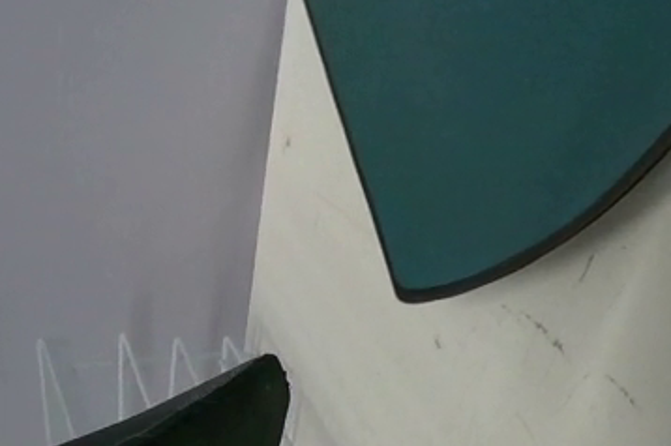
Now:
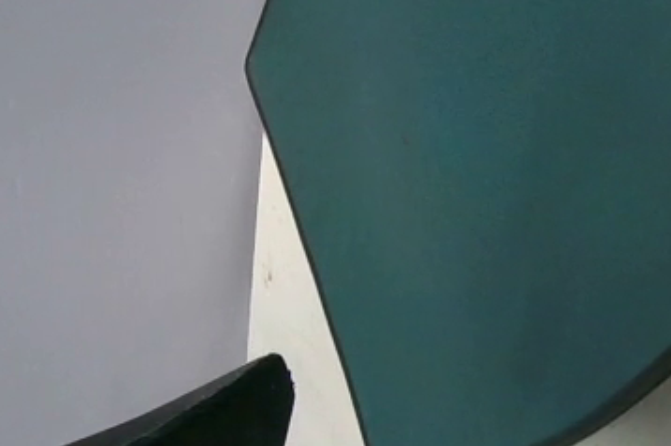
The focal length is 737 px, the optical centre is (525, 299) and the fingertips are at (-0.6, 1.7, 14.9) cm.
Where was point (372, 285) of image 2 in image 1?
[402, 122]
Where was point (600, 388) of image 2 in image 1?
[609, 176]
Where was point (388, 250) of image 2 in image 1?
[420, 87]
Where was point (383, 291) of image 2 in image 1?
[413, 126]
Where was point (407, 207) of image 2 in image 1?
[440, 46]
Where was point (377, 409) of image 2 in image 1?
[401, 229]
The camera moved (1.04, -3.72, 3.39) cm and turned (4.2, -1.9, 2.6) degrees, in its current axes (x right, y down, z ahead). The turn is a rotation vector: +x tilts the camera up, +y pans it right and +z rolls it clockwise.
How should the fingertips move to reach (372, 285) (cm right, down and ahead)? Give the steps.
Match in image 1: (402, 122)
Lens distortion: small
Without the rotation = (402, 122) rotated by (-4.2, 1.9, -2.6) degrees = (422, 184)
Disparity in y = 184 - 285 = -101 px
Pixels from centre = 184 - 299 = -115 px
Depth = (focal length × move down - pixels from centre × move ahead) / disparity = (737 × (-3.72) - (-115) × 3.39) / (-101) = (-2741.64 - (-389.85)) / (-101) = -2351.79 / (-101) = 23.3 cm
Right of the camera = (x - centre x) × depth / focal length = (372 - 525) × 23.3 / 737 = -4.8 cm
Down from the camera = (y - centre y) × depth / focal length = (285 - 299) × 23.3 / 737 = -0.4 cm
From the fingertips = (right, down, depth) - fingertips = (-4.8, -0.4, 23.3) - (-0.6, 1.7, 14.9) = (-4.2, -2.1, 8.4) cm
If I closed now, would that point be between the fingertips? no
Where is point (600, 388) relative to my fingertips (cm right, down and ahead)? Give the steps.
Match in image 1: (609, 176)
Lens distortion: small
Without the rotation = (609, 176) rotated by (-4.2, 1.9, -2.6) degrees = (629, 226)
Disparity in y = 226 - 388 = -162 px
Pixels from centre = 226 - 299 = -73 px
Depth = (focal length × move down - pixels from centre × move ahead) / disparity = (737 × (-3.72) - (-73) × 3.39) / (-162) = (-2741.64 - (-247.47)) / (-162) = -2494.17 / (-162) = 15.4 cm
Right of the camera = (x - centre x) × depth / focal length = (600 - 525) × 15.4 / 737 = 1.6 cm
Down from the camera = (y - centre y) × depth / focal length = (388 - 299) × 15.4 / 737 = 1.9 cm
From the fingertips = (right, down, depth) - fingertips = (1.6, 1.9, 15.4) - (-0.6, 1.7, 14.9) = (2.2, 0.2, 0.5) cm
If I closed now, would that point be between the fingertips? maybe
